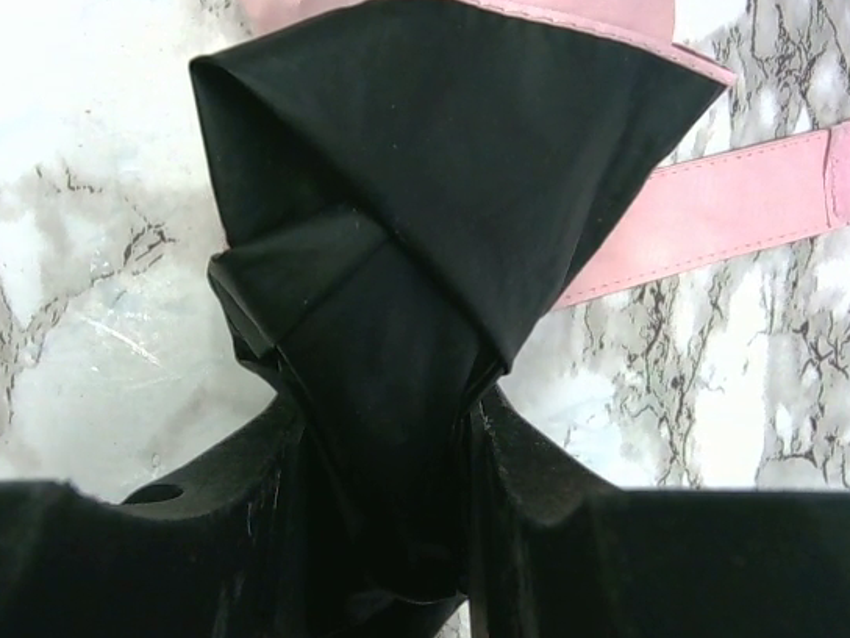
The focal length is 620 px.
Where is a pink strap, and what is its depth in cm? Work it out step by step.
Position in the image: (710, 210)
Opposite edges: (724, 154), (751, 251)
Span in the image = sqrt((751 - 724)^2 + (251 - 154)^2) = 101 px
Actual span ≈ 2.9 cm
Distance from the camera = focal length * actual span / span in the image = 620 * 2.9 / 101 = 17.8 cm
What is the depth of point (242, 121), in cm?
7.7
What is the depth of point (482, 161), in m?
0.088
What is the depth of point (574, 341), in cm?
17.2
